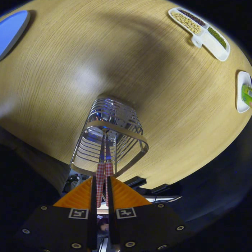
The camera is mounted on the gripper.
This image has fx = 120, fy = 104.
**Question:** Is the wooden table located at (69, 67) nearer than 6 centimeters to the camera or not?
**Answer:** No

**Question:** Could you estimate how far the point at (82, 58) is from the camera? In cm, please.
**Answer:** 14.0 centimeters

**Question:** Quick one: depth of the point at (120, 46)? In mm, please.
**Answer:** 135 millimeters

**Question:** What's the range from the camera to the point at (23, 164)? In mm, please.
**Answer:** 212 millimeters

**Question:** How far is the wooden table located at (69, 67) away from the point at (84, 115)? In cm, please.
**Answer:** 9.9 centimeters

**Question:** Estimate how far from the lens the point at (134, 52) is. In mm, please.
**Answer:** 142 millimeters

